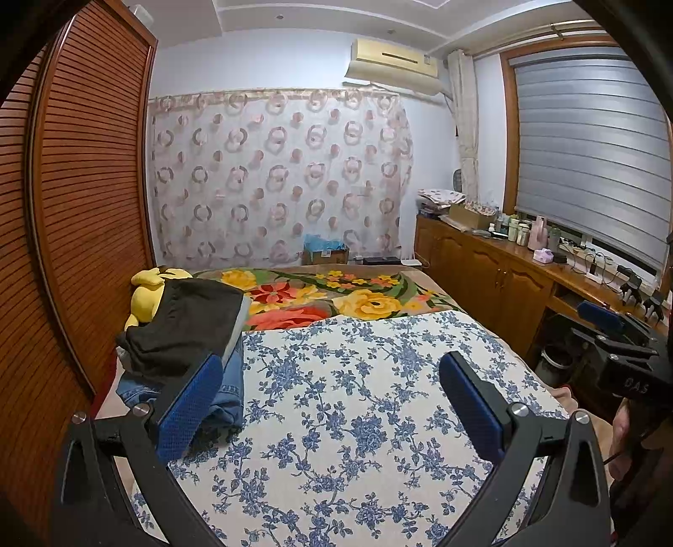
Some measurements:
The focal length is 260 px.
(1) Depth difference? the flowered blanket at (358,295) vs. pixel (386,499). Tell me briefly.
Solution: By about 104 cm.
(2) Depth difference? the yellow plush toy at (147,290) vs. the blue-flowered sheet at (358,421). Tell me briefly.
Solution: By about 53 cm.
(3) Depth difference? pixel (241,198) vs. pixel (307,309). Tell me briefly.
Solution: By about 82 cm.
